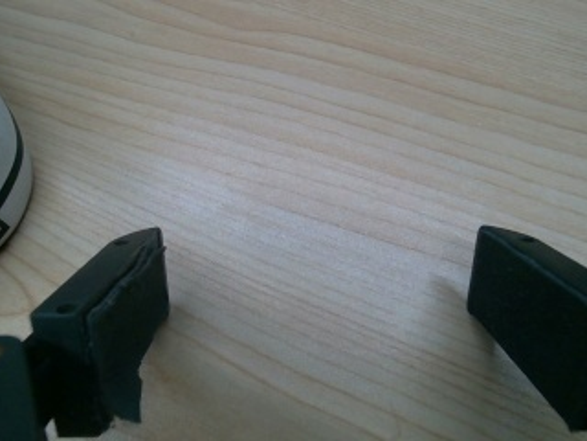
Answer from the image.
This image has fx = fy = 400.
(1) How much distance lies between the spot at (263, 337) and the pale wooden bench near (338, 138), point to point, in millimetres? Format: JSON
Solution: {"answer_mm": 69}
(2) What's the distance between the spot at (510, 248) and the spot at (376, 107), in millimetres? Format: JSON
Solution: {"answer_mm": 78}
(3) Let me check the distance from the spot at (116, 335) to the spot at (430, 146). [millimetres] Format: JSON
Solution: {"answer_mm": 110}
